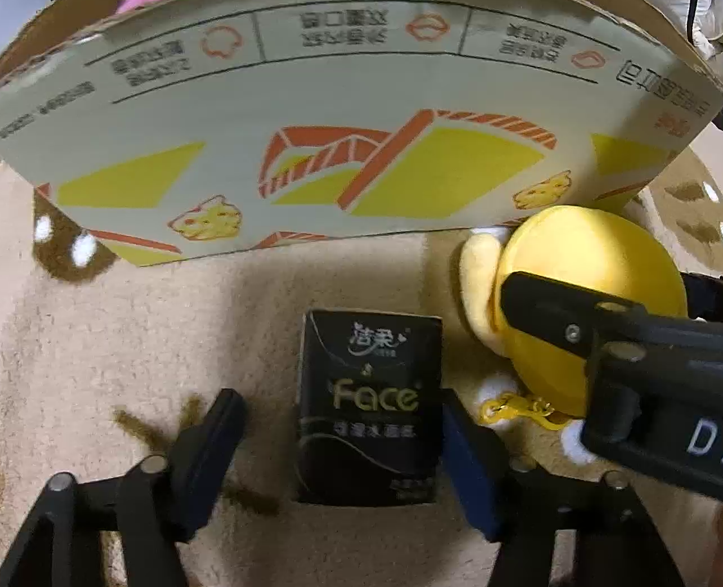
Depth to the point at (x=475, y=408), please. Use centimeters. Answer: 11.5 centimeters from the camera.
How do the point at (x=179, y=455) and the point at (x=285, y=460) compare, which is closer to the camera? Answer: The nearer one is the point at (x=179, y=455).
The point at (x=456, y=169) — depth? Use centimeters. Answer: That's 8.3 centimeters.
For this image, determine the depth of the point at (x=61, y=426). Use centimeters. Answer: It's 9.9 centimeters away.
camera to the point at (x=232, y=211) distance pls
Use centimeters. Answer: Its depth is about 8.8 centimeters.
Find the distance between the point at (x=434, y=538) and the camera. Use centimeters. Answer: Estimated at 9.8 centimeters.
